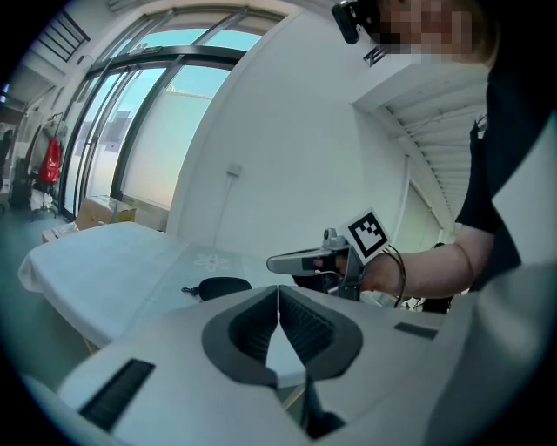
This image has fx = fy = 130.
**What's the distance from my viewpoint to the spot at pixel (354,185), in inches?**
Close to 44.6 inches.

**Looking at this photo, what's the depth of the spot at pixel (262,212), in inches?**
Around 38.6 inches.

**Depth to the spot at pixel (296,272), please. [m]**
0.188 meters or so.

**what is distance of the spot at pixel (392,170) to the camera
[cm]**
Approximately 125.9 centimeters.

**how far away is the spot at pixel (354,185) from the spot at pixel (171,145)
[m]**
Straight line: 1.857 meters.

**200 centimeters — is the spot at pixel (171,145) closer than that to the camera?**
Yes.

